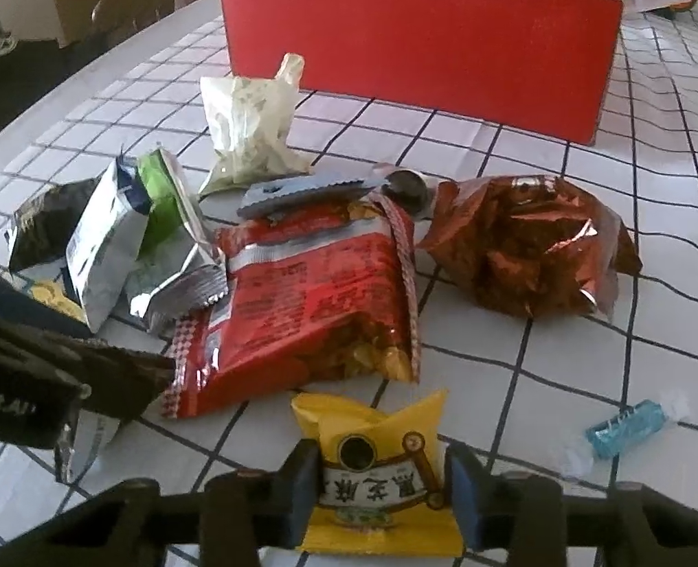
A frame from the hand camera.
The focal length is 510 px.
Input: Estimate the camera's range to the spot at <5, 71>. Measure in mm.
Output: 645 millimetres
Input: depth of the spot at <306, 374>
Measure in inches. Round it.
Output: 7 inches
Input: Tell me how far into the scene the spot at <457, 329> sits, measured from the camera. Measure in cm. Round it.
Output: 21 centimetres
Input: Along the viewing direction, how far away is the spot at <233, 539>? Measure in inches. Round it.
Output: 3 inches
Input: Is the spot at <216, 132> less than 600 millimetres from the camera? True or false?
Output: true
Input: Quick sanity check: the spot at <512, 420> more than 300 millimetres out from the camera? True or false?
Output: false
